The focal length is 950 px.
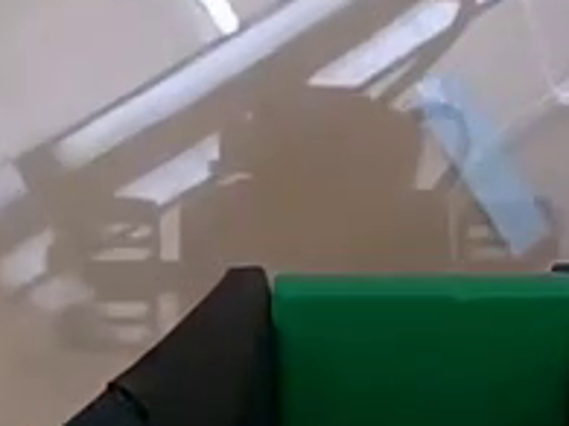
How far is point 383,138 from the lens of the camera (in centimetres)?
18.3

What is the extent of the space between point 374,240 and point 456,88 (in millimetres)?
33

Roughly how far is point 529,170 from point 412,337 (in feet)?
0.33

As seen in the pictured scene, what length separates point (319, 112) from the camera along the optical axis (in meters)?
0.18

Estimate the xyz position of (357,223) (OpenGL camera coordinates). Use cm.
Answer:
(1.4, -0.2, -18.4)

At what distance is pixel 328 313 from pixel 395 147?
0.10m

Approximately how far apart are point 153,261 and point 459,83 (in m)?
0.07

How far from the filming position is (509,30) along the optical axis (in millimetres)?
182

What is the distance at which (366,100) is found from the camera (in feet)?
0.60

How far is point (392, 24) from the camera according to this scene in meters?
0.18

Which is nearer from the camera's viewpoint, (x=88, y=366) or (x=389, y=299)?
(x=389, y=299)

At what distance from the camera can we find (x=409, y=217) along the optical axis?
184 millimetres

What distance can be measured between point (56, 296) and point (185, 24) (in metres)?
0.06

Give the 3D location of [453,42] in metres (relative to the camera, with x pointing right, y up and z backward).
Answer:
(0.033, 0.033, -0.182)

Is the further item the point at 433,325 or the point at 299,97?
the point at 299,97

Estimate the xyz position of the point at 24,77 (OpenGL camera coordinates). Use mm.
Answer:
(-50, 26, -183)

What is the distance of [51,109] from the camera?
183 millimetres

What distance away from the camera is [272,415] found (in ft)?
0.31

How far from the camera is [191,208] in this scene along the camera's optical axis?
0.18 m

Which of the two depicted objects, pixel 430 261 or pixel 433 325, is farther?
pixel 430 261

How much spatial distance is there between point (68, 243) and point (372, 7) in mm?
74
